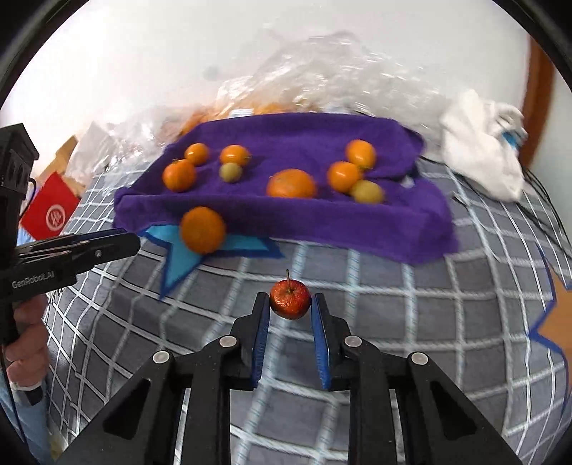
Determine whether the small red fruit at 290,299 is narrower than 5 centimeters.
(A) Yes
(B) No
(A) Yes
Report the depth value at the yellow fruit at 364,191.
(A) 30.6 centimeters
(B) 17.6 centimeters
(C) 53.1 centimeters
(B) 17.6 centimeters
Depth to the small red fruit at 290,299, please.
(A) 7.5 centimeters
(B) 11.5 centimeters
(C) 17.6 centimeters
(B) 11.5 centimeters
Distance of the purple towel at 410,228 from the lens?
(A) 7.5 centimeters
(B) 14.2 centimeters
(B) 14.2 centimeters
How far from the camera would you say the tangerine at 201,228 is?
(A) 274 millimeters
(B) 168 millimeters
(B) 168 millimeters
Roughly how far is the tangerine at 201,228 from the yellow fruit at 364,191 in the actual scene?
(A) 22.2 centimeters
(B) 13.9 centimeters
(B) 13.9 centimeters
